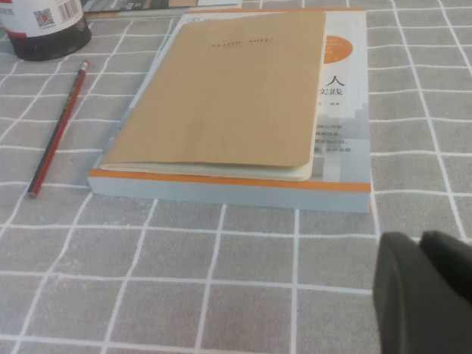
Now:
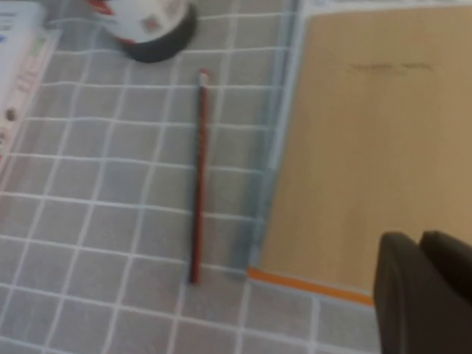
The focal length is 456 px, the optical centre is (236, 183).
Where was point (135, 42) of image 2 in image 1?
[27, 36]
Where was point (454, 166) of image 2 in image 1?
[282, 89]
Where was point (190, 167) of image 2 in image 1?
[54, 121]
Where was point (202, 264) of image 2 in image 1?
[46, 184]
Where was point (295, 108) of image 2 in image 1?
[159, 68]
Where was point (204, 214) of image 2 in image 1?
[59, 150]
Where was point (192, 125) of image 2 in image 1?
[64, 95]
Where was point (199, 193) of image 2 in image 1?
[58, 134]
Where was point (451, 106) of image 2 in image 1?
[283, 59]
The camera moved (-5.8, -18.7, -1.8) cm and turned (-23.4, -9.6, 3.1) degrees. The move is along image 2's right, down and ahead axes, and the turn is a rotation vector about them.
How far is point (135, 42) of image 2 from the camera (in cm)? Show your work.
In image 1: (27, 36)
Lens distortion: small
With the camera's turn undone = (27, 36) rotated by (23.4, 9.6, -3.1) degrees = (62, -182)
Parallax in y = -182 - 42 = -224 px
Pixels from centre = -182 - 183 = -365 px
Depth = (focal length * move down - pixels from centre * move ahead) / parallax = (456 * (-18.7) - (-365) * (-1.8)) / (-224) = (-8527.2 - 657) / (-224) = -9184.2 / (-224) = 41.0 cm
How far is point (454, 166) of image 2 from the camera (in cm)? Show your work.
In image 1: (282, 89)
Lens distortion: small
With the camera's turn undone = (282, 89) rotated by (23.4, 9.6, -3.1) degrees = (368, -151)
Parallax in y = -151 - 166 = -317 px
Pixels from centre = -151 - 183 = -334 px
Depth = (focal length * move down - pixels from centre * move ahead) / parallax = (456 * (-18.7) - (-334) * (-1.8)) / (-317) = (-8527.2 - 601.2) / (-317) = -9128.4 / (-317) = 28.8 cm
